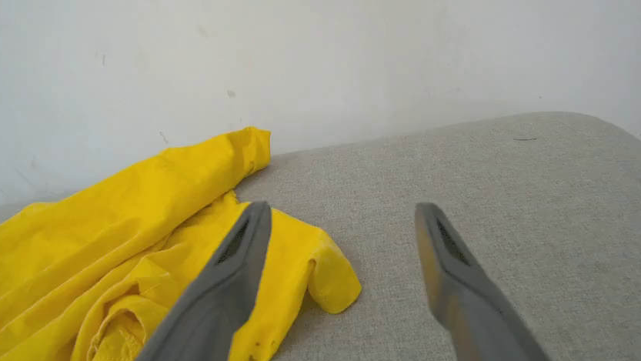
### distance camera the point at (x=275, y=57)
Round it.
50 cm from the camera.

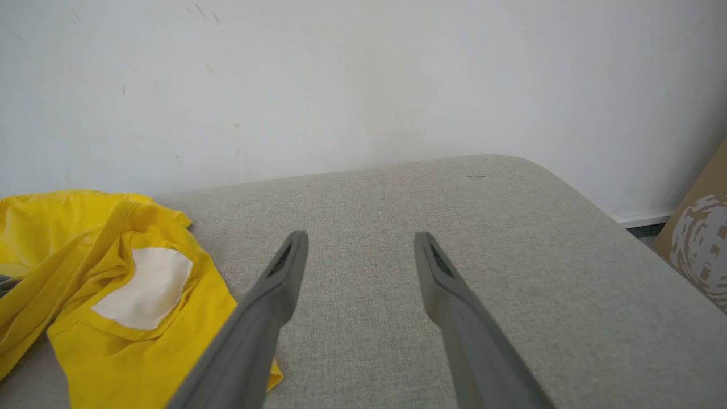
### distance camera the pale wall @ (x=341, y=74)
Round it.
43 cm from the camera.

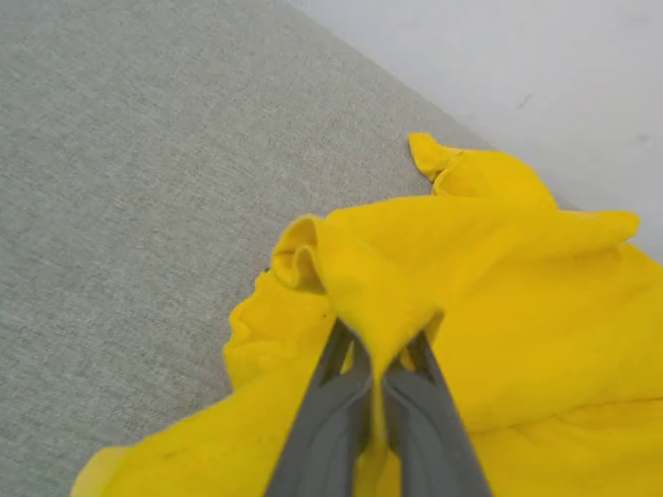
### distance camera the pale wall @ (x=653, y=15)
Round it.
39 cm from the camera.

